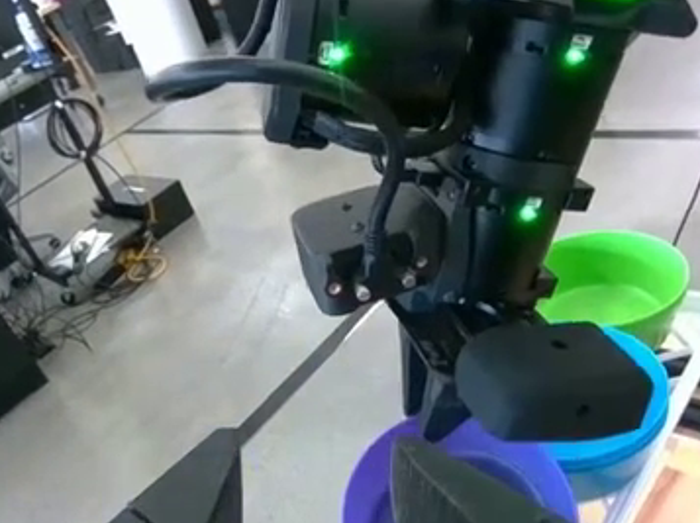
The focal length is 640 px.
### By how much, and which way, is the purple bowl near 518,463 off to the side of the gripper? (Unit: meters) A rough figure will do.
0.13 m right, roughly.

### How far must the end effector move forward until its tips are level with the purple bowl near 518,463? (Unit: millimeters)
219 mm forward.

